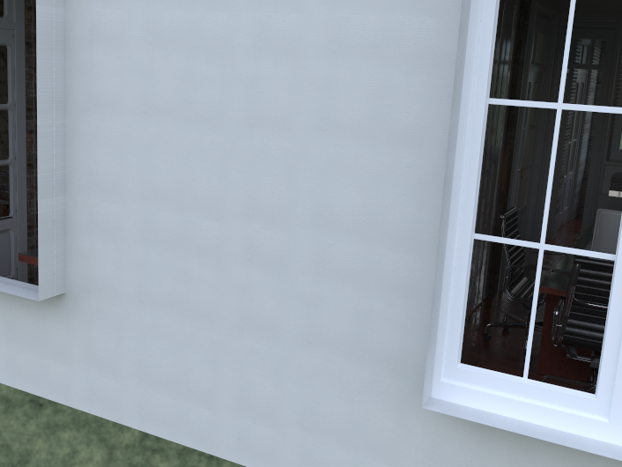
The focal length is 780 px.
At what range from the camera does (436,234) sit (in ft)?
11.2

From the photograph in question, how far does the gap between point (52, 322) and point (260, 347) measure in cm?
141

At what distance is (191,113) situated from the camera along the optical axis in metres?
3.86

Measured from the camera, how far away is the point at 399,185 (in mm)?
3437

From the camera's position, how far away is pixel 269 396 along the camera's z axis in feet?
12.9

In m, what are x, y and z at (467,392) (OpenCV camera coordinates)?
(0.65, 0.67, 3.31)

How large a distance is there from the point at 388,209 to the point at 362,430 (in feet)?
3.52

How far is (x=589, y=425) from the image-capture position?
3.11 meters

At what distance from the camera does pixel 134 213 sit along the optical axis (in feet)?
13.5

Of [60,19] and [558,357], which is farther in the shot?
[558,357]

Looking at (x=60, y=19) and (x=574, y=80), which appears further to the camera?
(x=574, y=80)

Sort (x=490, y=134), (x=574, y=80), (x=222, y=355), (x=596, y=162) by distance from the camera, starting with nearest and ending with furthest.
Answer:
(x=222, y=355)
(x=490, y=134)
(x=596, y=162)
(x=574, y=80)

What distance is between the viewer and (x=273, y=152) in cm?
369

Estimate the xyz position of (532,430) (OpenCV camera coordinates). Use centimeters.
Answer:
(88, 78, 315)

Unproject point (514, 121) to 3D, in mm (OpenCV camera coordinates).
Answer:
(1822, -1006, 7063)

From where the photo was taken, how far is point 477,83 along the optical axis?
3094 mm

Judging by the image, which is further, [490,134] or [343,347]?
[490,134]

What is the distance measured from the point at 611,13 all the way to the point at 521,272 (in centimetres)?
330

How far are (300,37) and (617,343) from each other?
185cm

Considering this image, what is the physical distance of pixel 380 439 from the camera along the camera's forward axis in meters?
3.69

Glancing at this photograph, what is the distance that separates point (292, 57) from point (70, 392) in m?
2.42

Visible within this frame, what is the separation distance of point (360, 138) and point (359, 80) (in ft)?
0.84

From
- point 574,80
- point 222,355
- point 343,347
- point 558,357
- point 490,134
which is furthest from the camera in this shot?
point 574,80
